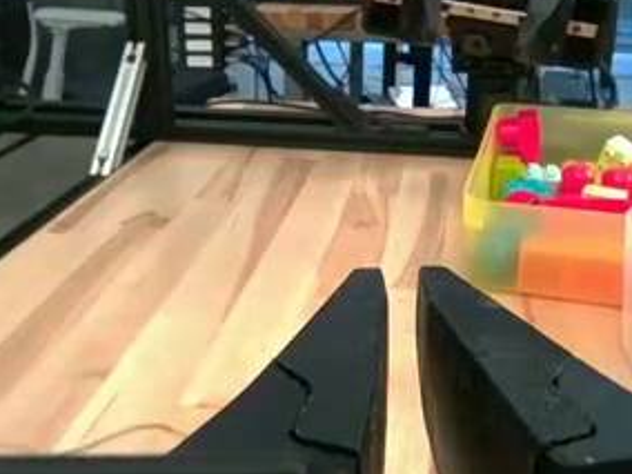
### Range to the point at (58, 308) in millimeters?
474

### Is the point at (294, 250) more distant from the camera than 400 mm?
yes

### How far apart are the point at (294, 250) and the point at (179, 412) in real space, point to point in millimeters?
189

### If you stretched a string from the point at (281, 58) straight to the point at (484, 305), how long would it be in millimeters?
710

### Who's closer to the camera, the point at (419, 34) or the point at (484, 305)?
point at (484, 305)

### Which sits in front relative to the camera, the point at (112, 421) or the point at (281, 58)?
point at (112, 421)

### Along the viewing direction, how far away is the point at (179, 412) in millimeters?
378

